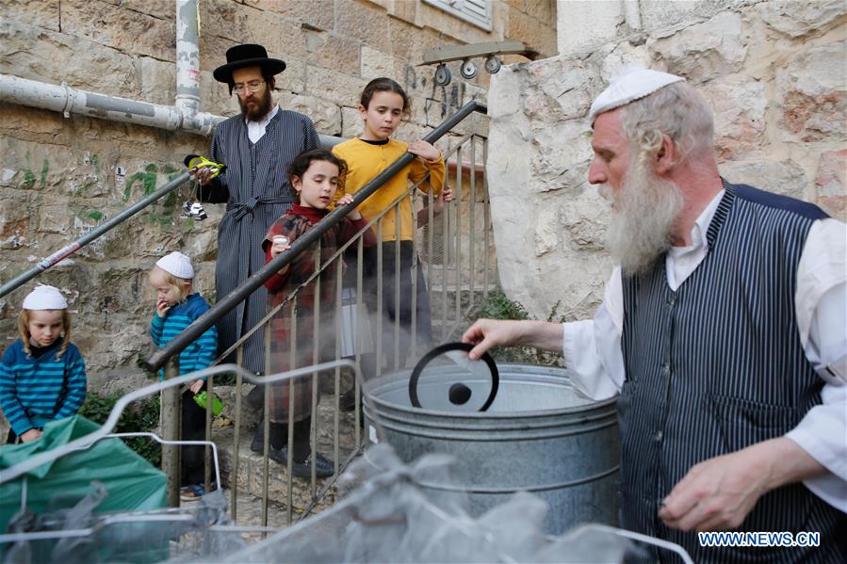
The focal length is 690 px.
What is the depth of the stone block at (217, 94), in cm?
502.0
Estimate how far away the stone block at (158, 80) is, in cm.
471.1
